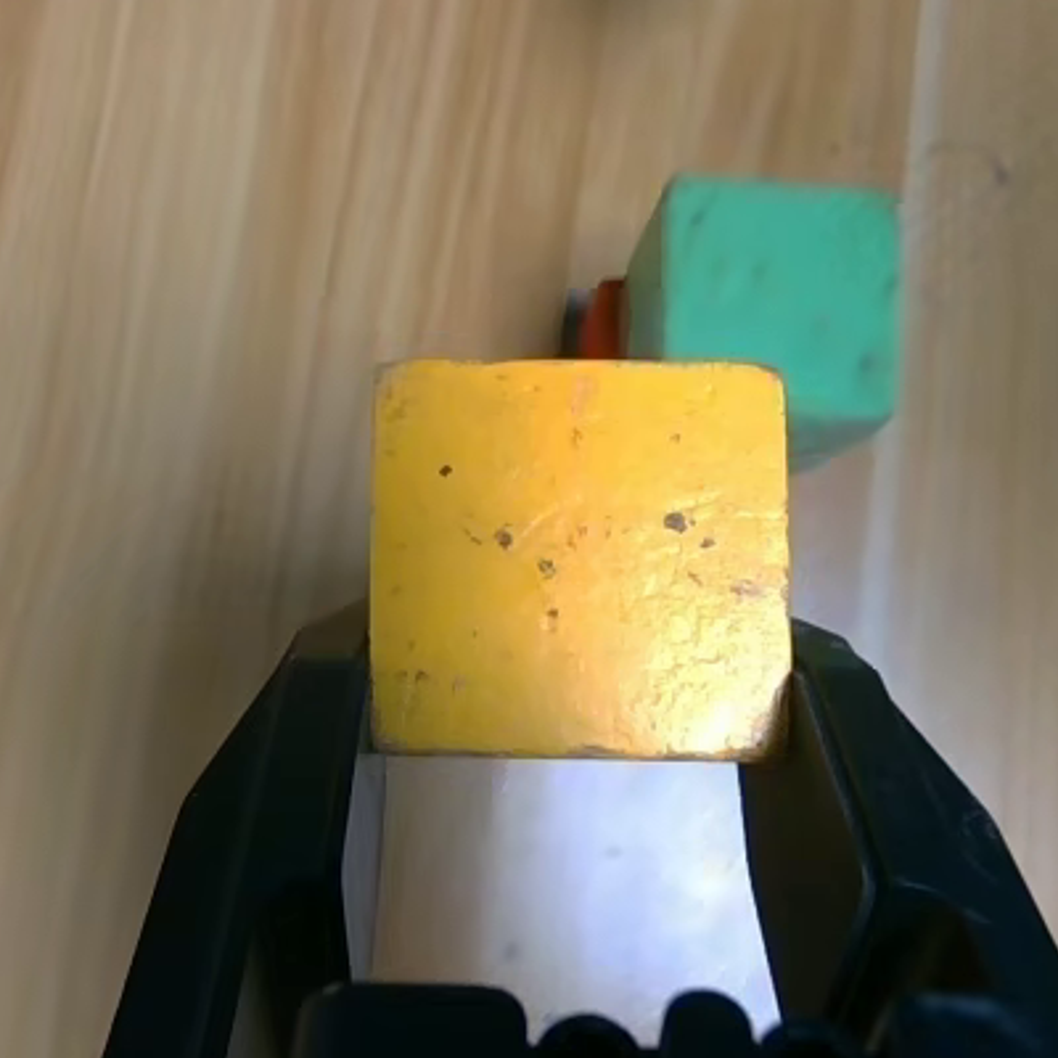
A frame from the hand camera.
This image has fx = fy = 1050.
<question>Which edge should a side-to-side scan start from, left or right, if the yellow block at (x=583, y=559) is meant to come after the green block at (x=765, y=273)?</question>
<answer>right</answer>
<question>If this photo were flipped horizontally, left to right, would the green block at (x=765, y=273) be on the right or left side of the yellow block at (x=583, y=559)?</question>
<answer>left</answer>
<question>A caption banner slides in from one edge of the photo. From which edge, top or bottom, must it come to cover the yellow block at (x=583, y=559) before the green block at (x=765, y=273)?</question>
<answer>bottom</answer>
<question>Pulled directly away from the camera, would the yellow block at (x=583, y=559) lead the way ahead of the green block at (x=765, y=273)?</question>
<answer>no</answer>
